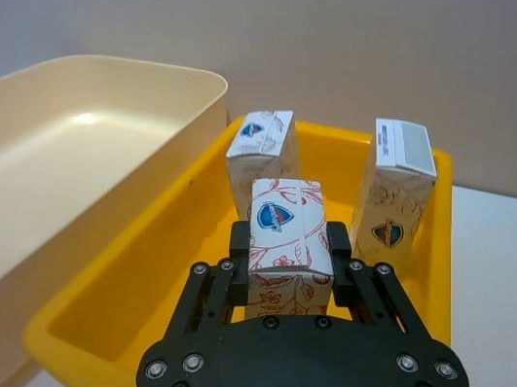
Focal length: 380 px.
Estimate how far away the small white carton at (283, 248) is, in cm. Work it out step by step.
True span: about 3.3 cm
Endpoints: (250, 247), (329, 251)
Span in the image = sqrt((329 - 250)^2 + (251 - 247)^2) = 79 px
Distance from the camera = focal length * true span / span in the image = 380 * 3.3 / 79 = 15.9 cm
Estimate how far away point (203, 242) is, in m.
0.305
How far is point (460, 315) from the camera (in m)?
0.255
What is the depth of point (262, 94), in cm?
40.9
